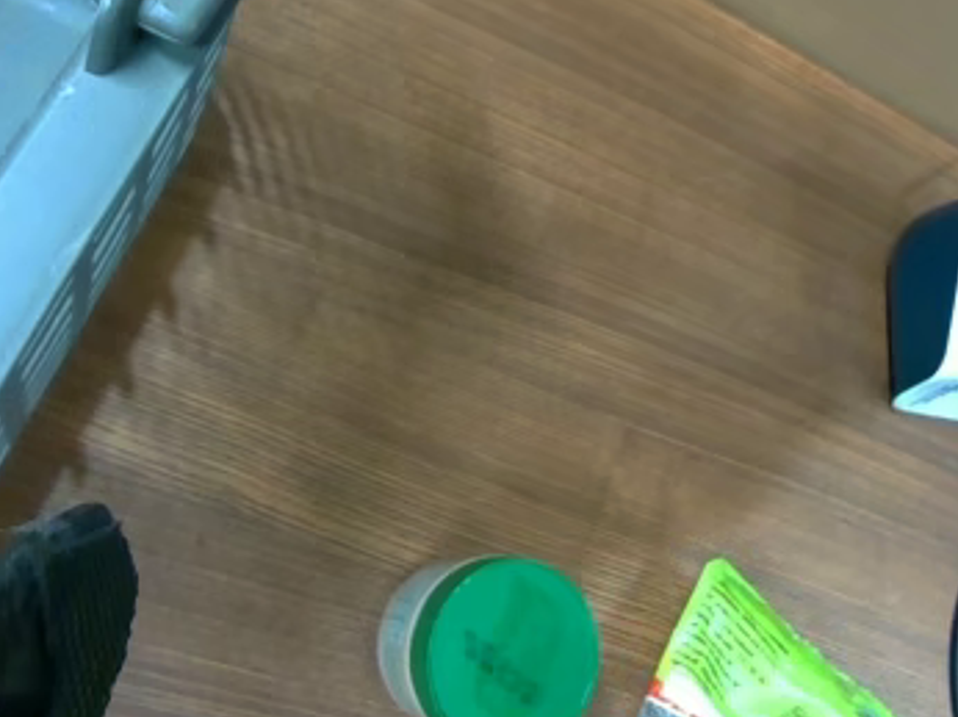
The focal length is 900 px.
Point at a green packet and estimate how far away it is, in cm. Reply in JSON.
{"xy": [743, 676], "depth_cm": 41.4}
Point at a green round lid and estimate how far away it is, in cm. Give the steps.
Position in the image: (505, 649)
Endpoints: (413, 643), (599, 643)
Size in pixels = 599 - 413 = 186 px
True size ≈ 6.8 cm
Depth = focal length · true size / size in pixels = 900 · 6.8 / 186 = 32.9 cm
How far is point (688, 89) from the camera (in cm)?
54.5
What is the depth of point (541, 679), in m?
0.320
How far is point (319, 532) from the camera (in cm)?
38.4
